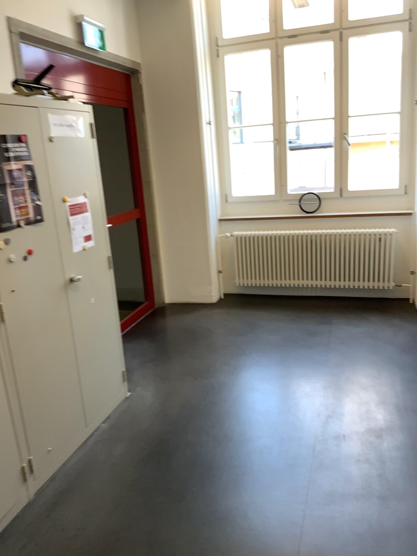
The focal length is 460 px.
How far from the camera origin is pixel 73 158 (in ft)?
8.52

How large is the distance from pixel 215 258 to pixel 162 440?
8.62 feet

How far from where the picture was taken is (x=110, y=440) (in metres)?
2.67

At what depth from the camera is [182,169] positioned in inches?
186

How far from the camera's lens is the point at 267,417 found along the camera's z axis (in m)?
2.80

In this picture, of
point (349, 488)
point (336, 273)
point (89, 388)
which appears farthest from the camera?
point (336, 273)

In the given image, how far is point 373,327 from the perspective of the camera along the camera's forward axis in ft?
13.1

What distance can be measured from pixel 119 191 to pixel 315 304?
7.78 ft

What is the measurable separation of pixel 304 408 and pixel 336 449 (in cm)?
43

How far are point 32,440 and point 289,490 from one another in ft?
4.18

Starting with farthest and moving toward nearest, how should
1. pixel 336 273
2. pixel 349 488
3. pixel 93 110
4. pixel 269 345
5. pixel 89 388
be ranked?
pixel 336 273
pixel 93 110
pixel 269 345
pixel 89 388
pixel 349 488

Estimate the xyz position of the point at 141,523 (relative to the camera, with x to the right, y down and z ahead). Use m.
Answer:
(-0.29, 1.11, 2.06)

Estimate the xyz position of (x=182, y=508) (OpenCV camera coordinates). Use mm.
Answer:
(-114, 1077, 2117)

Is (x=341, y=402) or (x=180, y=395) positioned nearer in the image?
(x=341, y=402)

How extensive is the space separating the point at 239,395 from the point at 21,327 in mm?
1490

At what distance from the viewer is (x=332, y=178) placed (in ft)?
16.0

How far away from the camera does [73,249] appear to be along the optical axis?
2.64 metres

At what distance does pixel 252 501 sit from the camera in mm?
2133

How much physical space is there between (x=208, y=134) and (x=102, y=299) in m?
2.63

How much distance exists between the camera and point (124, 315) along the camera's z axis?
4648 millimetres

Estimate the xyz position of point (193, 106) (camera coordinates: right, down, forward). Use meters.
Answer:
(-0.14, -1.62, 4.54)

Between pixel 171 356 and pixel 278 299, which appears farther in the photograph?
pixel 278 299

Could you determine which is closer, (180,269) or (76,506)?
(76,506)
